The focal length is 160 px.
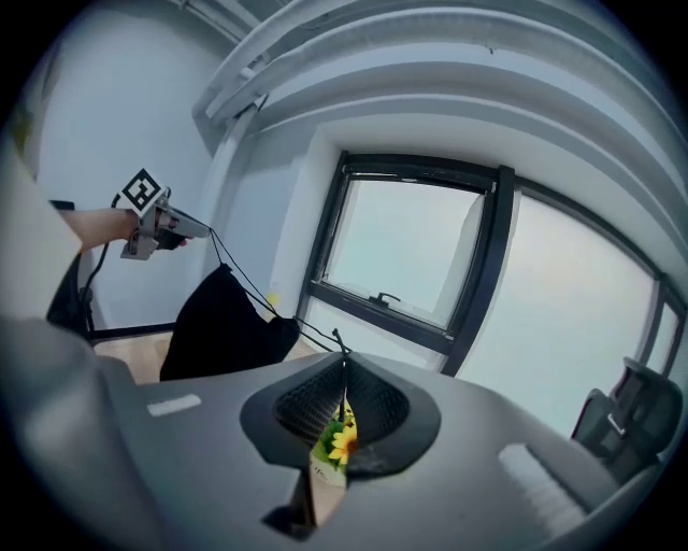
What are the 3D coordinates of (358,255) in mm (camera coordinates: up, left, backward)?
(102, -71, -965)

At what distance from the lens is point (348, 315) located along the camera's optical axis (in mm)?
956

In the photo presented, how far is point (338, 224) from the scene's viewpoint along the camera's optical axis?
1.001 m

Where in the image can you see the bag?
[220, 325]

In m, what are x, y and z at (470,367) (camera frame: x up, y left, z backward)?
(-0.477, -0.621, -0.628)

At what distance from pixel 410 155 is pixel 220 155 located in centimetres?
124.1

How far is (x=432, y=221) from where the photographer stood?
767mm

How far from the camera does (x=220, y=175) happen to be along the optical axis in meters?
0.838

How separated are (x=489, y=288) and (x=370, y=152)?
0.974m

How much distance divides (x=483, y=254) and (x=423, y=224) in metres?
0.333

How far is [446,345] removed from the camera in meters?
0.665

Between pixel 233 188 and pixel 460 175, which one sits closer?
pixel 460 175

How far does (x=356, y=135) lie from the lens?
0.713 meters

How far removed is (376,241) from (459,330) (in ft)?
2.059

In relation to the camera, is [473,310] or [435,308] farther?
[435,308]

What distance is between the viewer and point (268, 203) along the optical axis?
2.690 feet

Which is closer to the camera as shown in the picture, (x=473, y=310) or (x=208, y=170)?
(x=473, y=310)

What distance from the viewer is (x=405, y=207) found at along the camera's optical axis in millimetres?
831
